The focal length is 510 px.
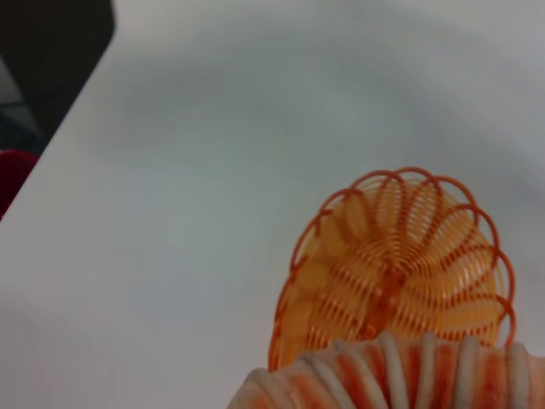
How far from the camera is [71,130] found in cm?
34.6

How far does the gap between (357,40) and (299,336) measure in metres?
0.241

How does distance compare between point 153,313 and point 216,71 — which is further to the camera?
point 216,71

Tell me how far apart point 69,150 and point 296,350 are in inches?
7.69

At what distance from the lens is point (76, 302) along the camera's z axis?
1.010 feet

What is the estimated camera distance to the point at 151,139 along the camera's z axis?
0.353m

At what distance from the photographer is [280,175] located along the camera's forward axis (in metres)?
0.358

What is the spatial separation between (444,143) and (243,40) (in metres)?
0.171

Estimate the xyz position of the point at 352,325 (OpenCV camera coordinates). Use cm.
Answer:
(4.5, 7.2, 31.3)

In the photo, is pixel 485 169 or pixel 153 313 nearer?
pixel 153 313

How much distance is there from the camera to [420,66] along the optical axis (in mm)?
410

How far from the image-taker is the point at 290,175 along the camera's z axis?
0.359 meters

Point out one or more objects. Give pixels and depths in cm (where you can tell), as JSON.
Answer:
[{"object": "basket", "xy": [399, 263], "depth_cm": 33.1}, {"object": "bread", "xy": [399, 375]}]

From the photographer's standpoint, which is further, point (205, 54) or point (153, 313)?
point (205, 54)

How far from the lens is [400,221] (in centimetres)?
34.1

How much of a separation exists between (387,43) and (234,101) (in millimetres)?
137

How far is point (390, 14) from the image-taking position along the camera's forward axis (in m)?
0.425

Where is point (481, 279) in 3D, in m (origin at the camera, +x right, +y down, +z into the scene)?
(0.131, 0.047, 0.335)
